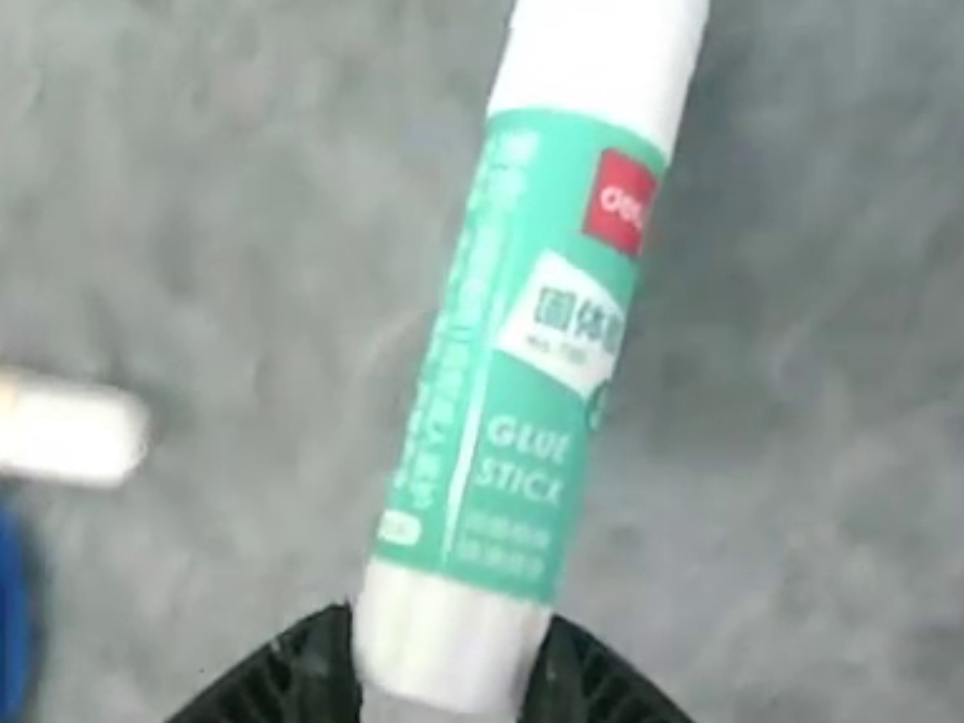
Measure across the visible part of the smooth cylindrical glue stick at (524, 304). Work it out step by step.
Physical size ≈ 1.9 cm
Edges: (445, 284), (623, 331)
Size in the image = √((623 - 445)² + (331 - 284)²) = 184 px
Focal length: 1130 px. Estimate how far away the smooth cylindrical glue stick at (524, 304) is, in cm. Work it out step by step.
Distance from the camera = focal length × physical size / size in the image = 1130 × 1.9 / 184 = 11.7 cm
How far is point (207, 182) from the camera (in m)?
0.145
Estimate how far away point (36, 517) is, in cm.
16.5
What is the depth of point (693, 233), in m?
0.146
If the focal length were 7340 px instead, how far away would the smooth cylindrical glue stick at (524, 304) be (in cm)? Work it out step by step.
Distance from the camera = focal length × physical size / size in the image = 7340 × 1.9 / 184 = 75.8 cm
